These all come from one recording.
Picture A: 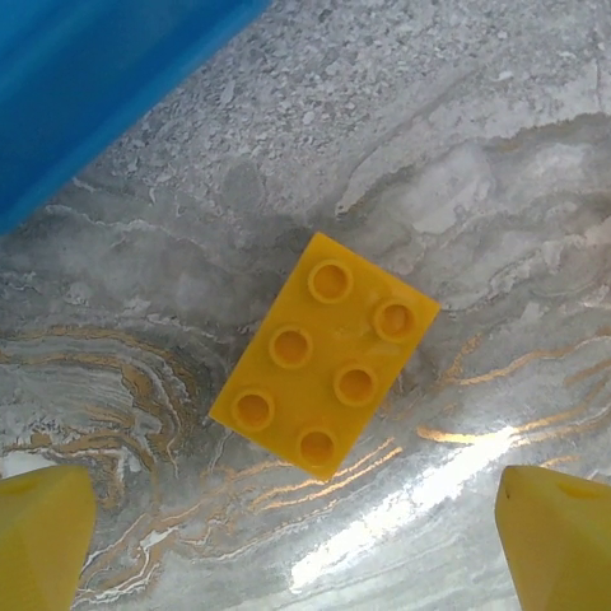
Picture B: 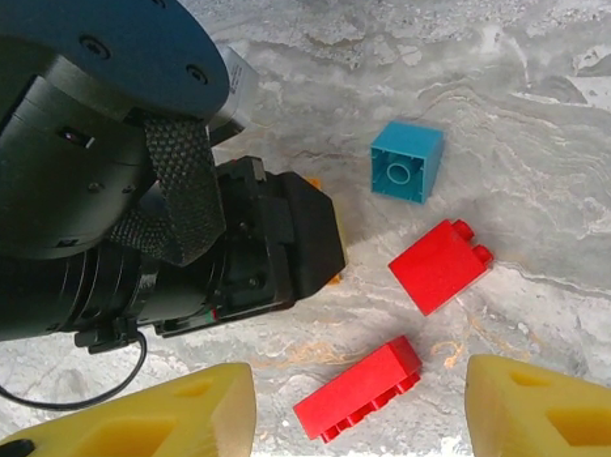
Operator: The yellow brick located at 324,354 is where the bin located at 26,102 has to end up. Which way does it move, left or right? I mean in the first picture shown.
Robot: Right.
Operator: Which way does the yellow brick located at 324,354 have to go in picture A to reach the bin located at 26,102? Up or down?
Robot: Up.
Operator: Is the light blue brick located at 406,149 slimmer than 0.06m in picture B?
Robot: Yes.
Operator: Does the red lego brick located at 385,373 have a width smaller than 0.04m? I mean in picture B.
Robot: Yes.
